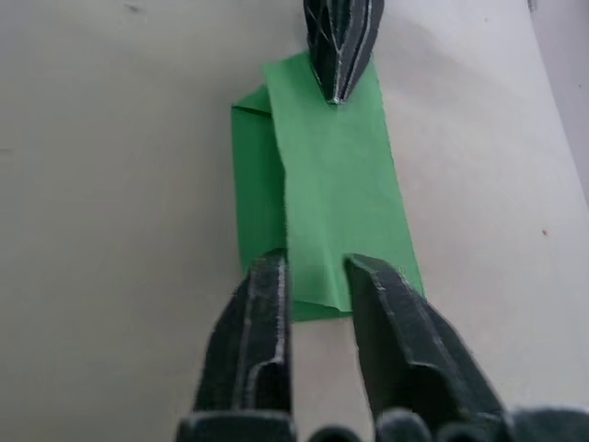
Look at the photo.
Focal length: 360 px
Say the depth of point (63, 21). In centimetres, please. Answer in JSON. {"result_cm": 10.0}
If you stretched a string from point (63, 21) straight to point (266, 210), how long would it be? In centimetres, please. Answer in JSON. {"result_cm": 7.8}
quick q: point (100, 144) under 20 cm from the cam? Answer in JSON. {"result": true}
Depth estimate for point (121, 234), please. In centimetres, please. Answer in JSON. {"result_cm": 9.0}
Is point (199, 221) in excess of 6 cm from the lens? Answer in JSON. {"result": true}
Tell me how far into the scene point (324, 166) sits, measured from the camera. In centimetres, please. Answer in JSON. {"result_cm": 13.0}
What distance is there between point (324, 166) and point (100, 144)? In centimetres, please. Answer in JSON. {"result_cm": 7.1}
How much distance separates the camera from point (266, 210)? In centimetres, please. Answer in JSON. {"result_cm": 11.4}
